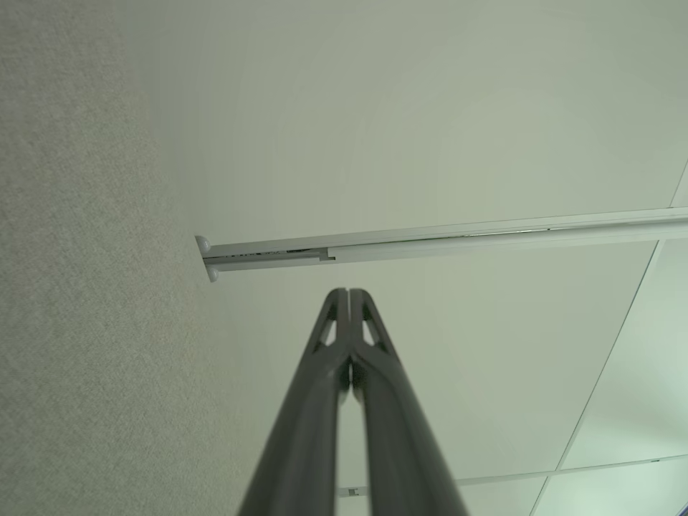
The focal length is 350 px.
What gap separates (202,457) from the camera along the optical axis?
0.325 meters

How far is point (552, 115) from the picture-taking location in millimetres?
503

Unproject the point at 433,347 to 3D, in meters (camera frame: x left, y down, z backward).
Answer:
(-0.199, 0.194, -0.752)

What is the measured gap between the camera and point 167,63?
0.528 m

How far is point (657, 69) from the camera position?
1.551 ft

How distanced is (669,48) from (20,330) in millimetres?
752

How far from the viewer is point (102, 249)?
0.232m

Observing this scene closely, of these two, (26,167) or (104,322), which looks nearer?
(26,167)

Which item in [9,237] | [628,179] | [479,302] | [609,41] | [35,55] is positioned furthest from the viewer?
[479,302]

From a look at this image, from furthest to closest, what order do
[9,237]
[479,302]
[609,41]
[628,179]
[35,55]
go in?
[479,302], [628,179], [609,41], [35,55], [9,237]

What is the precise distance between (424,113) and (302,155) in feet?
0.658

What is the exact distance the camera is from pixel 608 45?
463mm

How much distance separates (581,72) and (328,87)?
356mm

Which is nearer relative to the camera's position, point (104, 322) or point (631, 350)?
point (104, 322)

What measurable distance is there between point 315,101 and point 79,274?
0.428 meters

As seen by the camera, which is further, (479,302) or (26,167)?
(479,302)

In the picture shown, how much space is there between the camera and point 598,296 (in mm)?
684

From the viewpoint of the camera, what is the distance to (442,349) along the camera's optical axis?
757mm

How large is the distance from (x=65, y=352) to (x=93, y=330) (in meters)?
0.025

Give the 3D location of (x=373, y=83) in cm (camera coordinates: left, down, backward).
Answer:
(-4.4, -25.0, -50.9)

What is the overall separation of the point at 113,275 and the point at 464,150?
19.28 inches

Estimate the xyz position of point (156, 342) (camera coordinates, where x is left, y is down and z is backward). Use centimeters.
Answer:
(14.7, 6.7, -27.9)

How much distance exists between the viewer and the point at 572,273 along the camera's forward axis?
2.148ft
